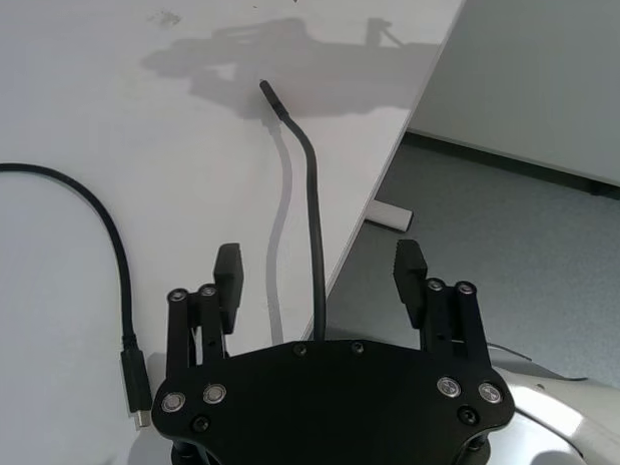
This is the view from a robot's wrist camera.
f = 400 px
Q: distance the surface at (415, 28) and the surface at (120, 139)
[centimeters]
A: 22.3 cm.
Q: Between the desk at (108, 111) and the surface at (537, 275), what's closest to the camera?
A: The desk at (108, 111).
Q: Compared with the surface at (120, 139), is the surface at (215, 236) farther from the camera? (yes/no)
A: No.
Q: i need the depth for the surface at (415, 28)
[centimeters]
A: 29.0 cm.
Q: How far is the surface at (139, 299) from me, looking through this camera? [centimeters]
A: 20.6 cm.
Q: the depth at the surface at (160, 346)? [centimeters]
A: 19.4 cm.
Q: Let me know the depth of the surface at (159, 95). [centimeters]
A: 27.5 cm.
